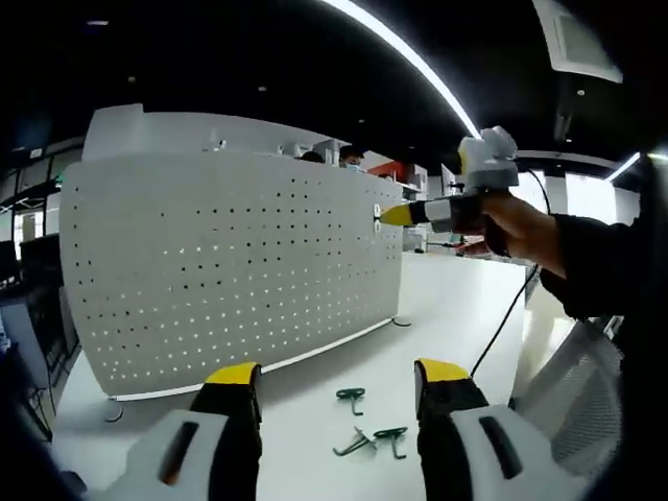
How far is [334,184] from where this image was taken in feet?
1.322

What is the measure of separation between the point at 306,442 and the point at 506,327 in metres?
0.578

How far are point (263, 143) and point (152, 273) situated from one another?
3.030 meters

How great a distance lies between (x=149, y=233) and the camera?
0.216 metres

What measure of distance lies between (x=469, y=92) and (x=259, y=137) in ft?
9.893

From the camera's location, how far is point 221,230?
0.285 metres

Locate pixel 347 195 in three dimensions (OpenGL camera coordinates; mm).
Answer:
(22, 127, -427)

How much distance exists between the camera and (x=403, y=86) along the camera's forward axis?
208.5 centimetres

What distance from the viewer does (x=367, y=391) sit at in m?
0.308

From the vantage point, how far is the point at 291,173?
0.343 meters

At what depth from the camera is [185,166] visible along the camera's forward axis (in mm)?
234

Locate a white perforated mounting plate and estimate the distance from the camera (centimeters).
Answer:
(229,271), 30.0 centimeters

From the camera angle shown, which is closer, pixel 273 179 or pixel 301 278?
pixel 273 179

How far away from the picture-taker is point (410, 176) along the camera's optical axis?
4.501m

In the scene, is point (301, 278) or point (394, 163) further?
point (394, 163)

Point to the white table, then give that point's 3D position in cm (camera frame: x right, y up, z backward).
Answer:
(438, 302), at (36.3, -15.0, -70.9)

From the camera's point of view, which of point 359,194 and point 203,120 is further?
point 203,120

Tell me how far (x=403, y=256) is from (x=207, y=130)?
2.751 m

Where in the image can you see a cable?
(500,328)

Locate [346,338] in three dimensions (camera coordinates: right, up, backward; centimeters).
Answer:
(2.4, -18.3, -49.0)
